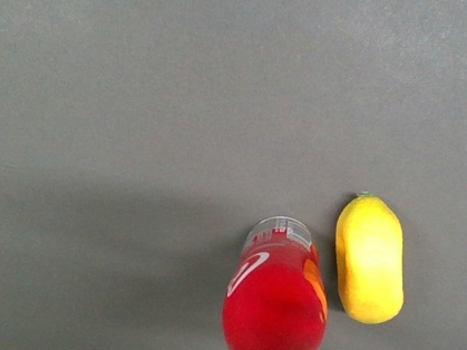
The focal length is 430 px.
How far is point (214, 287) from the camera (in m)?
0.315
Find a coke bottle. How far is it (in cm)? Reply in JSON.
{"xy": [275, 301], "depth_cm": 18.5}
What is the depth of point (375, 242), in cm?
25.7
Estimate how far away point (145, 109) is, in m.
0.285
